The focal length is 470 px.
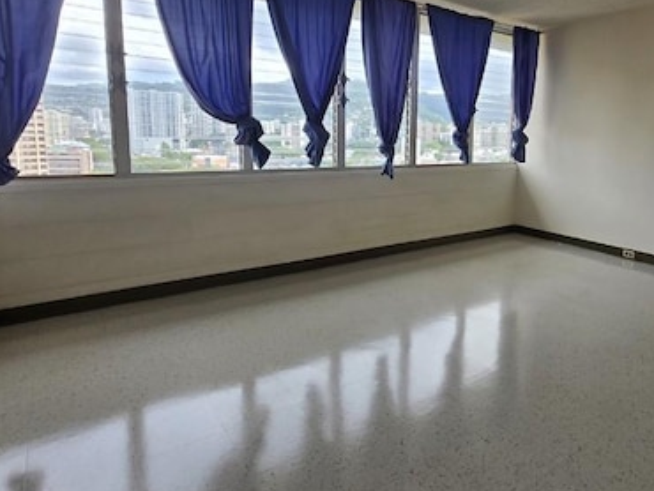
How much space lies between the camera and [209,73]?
341 centimetres

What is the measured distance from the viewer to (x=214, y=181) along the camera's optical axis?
3780 mm

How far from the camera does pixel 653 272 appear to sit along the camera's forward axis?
12.9ft

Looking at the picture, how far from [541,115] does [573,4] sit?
4.58ft

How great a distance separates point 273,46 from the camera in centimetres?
372

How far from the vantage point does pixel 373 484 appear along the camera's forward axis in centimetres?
181

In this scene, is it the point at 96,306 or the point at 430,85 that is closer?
the point at 96,306

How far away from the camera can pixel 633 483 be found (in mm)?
1661

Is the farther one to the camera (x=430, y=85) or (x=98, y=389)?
(x=430, y=85)

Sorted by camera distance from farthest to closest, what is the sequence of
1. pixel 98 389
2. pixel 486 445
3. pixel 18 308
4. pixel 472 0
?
1. pixel 472 0
2. pixel 18 308
3. pixel 98 389
4. pixel 486 445

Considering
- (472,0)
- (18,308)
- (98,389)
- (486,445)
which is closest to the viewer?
(486,445)

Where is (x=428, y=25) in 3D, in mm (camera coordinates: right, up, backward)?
(1008, 2193, -4344)

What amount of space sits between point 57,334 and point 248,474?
1846mm

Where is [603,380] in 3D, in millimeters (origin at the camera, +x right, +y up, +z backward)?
(1434, -696, -2312)

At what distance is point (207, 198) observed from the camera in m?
3.78

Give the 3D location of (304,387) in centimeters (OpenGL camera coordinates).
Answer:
(-8, -68, -249)

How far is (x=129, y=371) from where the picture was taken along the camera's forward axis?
9.02 feet

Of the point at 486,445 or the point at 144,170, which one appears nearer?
the point at 486,445

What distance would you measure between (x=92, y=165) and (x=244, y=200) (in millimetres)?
1030

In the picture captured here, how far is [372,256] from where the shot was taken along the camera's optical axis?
4656 mm

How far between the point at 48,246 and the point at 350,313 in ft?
6.37

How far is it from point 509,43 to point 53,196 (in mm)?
4535

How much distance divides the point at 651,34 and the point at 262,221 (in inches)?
155
